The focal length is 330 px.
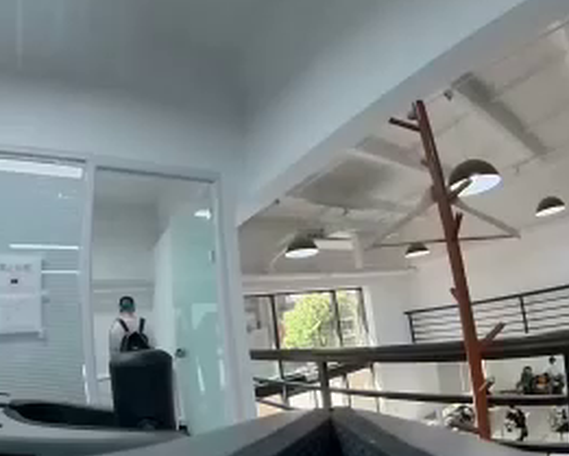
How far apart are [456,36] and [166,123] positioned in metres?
2.24

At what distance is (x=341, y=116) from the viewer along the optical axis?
1.80 m

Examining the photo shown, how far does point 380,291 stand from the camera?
7381mm

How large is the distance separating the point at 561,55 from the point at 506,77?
76.9 cm

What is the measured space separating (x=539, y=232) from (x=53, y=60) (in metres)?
7.72

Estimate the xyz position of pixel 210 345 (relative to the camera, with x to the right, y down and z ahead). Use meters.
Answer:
(-0.622, 0.955, 2.608)

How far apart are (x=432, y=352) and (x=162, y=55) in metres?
3.13

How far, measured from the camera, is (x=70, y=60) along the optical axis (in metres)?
2.39

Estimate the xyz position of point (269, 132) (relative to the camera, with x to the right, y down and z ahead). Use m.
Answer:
(-0.123, -0.729, 2.482)

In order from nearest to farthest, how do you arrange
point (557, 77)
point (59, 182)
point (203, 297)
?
point (59, 182)
point (203, 297)
point (557, 77)

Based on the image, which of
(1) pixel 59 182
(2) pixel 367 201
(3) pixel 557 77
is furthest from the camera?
(2) pixel 367 201

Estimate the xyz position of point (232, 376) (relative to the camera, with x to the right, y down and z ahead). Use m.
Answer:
(-0.410, 1.099, 2.334)

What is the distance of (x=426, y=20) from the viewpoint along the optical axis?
4.360 ft

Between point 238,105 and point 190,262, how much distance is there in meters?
1.52

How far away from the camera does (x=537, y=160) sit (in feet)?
17.35

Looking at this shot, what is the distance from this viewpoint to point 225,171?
280.5cm

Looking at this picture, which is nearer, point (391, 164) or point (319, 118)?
point (319, 118)

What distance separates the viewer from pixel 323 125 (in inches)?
75.71

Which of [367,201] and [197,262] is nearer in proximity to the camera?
[197,262]

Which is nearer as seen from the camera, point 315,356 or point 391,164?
point 315,356

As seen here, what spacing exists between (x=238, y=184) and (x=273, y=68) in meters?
0.99

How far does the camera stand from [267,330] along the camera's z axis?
627.9cm

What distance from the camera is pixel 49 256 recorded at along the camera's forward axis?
1.99 meters
